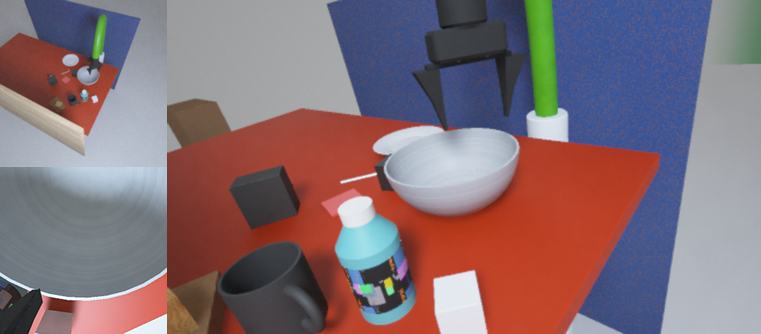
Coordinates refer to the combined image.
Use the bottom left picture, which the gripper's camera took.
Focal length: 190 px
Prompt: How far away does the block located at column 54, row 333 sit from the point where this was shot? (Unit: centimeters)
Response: 26.1

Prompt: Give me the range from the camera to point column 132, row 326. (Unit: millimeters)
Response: 286

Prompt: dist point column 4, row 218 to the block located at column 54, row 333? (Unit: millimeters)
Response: 155

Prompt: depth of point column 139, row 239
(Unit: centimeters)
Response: 18.2

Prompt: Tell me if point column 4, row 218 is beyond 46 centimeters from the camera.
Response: No.

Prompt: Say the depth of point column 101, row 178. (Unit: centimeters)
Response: 19.1

